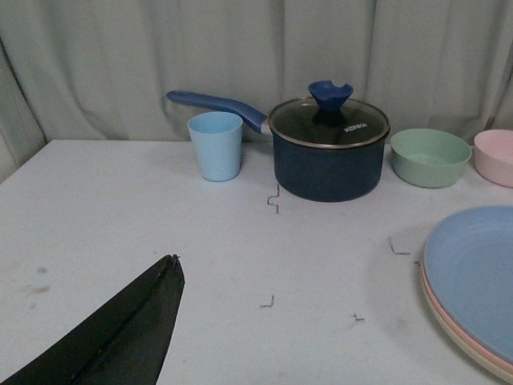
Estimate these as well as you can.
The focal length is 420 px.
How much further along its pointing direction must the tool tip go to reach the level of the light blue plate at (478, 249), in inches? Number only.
11.3

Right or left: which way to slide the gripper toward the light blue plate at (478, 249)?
right

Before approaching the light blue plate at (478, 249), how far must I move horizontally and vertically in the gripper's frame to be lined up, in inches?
7.4 to the right, then 9.6 down

